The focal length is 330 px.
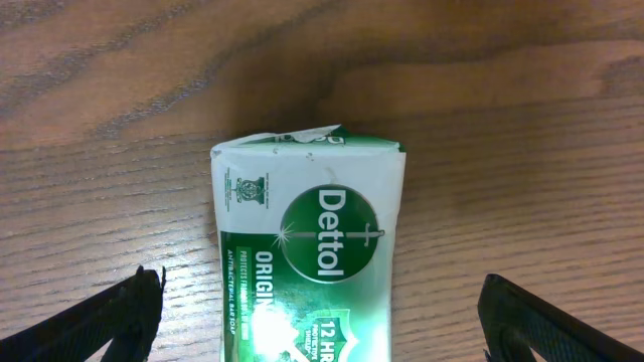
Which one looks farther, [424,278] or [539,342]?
[424,278]

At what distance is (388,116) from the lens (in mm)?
115

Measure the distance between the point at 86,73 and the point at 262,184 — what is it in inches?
3.00

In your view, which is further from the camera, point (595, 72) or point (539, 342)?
point (595, 72)

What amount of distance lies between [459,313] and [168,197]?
11.9 centimetres

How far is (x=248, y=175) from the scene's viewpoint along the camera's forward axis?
0.089 meters

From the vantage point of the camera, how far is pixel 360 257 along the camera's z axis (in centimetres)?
9.2

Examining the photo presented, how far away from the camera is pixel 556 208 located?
0.403 feet

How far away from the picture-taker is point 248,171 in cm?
8.9

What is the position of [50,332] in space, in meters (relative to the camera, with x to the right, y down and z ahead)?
(-0.050, 0.029, 0.061)

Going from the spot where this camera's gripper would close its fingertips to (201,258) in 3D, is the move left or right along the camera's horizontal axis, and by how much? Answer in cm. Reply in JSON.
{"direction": "left", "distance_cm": 4.3}

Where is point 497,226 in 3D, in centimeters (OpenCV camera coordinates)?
(6.8, 1.8, 12.3)

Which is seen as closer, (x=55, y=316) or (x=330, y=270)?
(x=55, y=316)

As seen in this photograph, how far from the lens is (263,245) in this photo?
0.296ft

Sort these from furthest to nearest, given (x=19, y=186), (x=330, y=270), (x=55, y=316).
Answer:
1. (x=19, y=186)
2. (x=330, y=270)
3. (x=55, y=316)

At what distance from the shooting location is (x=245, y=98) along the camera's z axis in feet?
0.369

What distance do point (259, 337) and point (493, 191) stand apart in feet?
0.314

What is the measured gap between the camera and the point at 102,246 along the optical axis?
118 mm

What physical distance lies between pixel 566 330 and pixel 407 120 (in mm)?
75

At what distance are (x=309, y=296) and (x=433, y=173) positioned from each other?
0.205ft

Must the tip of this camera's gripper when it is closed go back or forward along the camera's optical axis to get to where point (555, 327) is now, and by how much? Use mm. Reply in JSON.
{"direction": "back", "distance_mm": 28}

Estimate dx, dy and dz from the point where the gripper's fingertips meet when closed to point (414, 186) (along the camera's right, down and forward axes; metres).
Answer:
(0.035, -0.032, 0.025)

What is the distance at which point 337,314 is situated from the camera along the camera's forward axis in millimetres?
94

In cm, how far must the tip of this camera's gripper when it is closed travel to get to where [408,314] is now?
5.0

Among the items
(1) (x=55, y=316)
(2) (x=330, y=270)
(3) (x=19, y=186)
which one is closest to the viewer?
(1) (x=55, y=316)

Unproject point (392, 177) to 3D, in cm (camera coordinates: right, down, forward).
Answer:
(2.1, -0.1, 9.3)

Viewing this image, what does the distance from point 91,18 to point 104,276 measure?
9.0 cm
